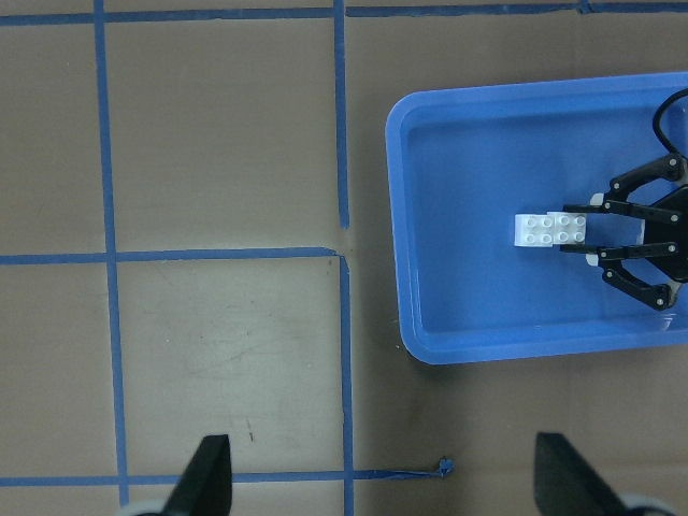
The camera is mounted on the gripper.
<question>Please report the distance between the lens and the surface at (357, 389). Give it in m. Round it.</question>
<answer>0.53 m.</answer>
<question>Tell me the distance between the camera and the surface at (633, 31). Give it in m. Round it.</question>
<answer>0.50 m.</answer>
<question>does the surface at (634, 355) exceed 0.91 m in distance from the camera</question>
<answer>No.</answer>
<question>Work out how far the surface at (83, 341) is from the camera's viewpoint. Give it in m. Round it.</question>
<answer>0.52 m.</answer>
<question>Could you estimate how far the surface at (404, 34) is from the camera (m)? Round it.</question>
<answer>0.50 m.</answer>
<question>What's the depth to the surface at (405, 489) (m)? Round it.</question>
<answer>0.53 m.</answer>
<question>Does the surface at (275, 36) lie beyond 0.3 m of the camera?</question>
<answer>Yes.</answer>
